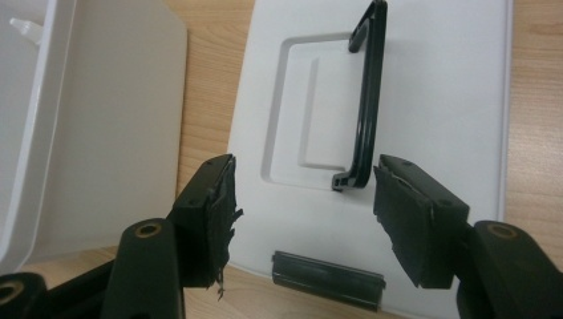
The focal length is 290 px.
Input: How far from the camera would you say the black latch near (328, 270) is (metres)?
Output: 0.177 metres
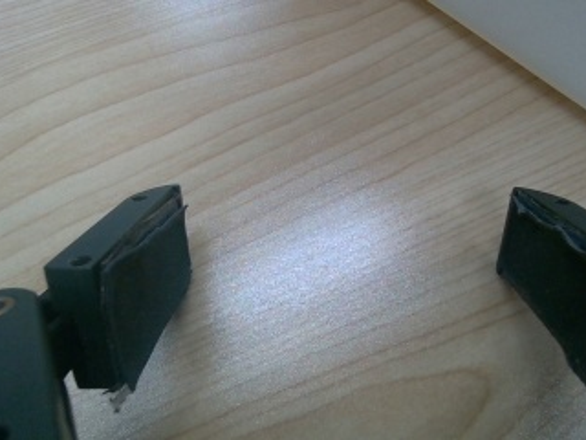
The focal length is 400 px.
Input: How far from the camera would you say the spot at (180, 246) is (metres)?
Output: 0.096 metres
